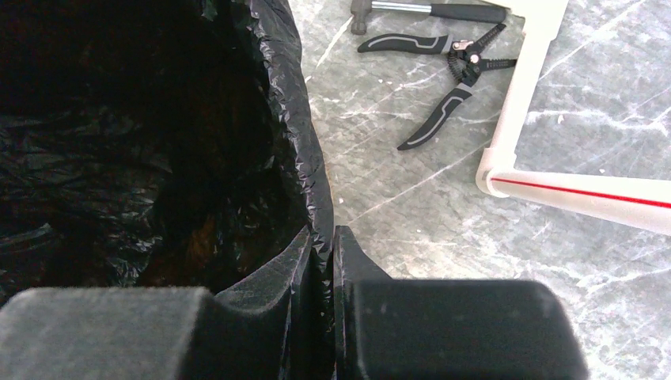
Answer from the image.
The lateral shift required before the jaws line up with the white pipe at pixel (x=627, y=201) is 14.9 centimeters to the right.
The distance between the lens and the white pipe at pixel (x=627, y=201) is 17.0 centimeters.
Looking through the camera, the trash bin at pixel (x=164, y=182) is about 27.5 centimeters away.
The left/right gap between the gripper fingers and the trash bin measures 13.7 centimeters to the left.
